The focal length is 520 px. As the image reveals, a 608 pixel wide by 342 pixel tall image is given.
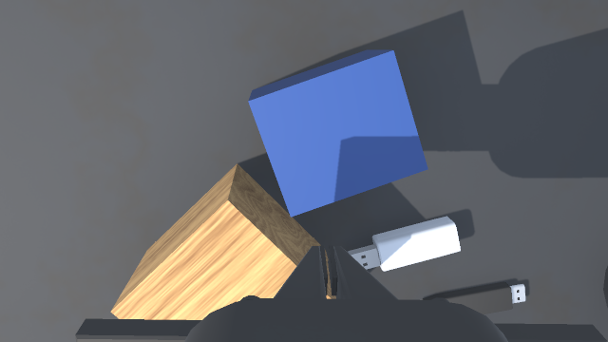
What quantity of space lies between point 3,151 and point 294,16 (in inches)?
4.97

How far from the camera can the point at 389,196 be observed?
221 millimetres

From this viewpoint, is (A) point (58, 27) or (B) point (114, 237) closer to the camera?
(A) point (58, 27)

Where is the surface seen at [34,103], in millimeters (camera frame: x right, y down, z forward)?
(-104, -26, 203)

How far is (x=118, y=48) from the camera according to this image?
200 mm

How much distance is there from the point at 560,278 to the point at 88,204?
20.8cm

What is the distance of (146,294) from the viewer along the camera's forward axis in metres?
0.17

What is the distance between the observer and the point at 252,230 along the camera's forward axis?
6.48 inches

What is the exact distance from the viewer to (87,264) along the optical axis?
8.62 inches

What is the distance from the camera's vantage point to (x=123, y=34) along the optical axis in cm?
19.9

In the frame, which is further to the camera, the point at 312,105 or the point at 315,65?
the point at 315,65

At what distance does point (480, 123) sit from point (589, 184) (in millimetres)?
57

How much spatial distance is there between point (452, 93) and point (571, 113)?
52mm

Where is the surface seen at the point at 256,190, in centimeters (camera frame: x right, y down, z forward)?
(-1.8, 0.8, 20.5)

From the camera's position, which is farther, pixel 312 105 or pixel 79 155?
pixel 79 155

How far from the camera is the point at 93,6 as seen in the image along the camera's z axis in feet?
0.64

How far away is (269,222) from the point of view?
0.18 m
